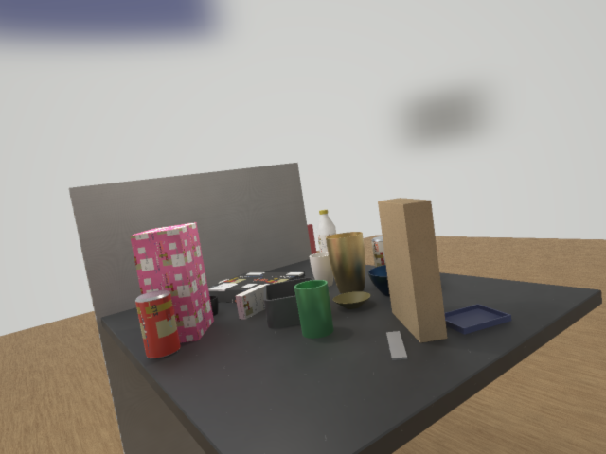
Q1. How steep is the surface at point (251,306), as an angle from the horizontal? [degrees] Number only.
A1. 90

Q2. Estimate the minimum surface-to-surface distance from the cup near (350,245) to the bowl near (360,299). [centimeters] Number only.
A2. 5

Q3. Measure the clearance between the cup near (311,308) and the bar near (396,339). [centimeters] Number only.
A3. 11

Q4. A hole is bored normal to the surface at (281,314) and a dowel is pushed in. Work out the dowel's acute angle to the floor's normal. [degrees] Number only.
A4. 90

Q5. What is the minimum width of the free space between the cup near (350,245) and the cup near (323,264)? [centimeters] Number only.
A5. 3

